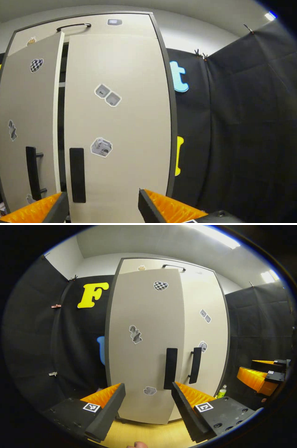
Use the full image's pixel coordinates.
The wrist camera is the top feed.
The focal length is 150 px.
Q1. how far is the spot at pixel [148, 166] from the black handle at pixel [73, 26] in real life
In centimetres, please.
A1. Around 52.0 centimetres

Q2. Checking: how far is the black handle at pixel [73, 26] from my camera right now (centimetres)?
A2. Around 37.0 centimetres

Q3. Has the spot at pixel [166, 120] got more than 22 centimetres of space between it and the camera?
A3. Yes

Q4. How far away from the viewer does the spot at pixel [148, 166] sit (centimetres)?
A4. Around 32.6 centimetres

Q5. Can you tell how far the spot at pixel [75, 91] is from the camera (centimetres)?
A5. Around 30.3 centimetres

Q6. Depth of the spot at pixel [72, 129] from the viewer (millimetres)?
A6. Around 285 millimetres

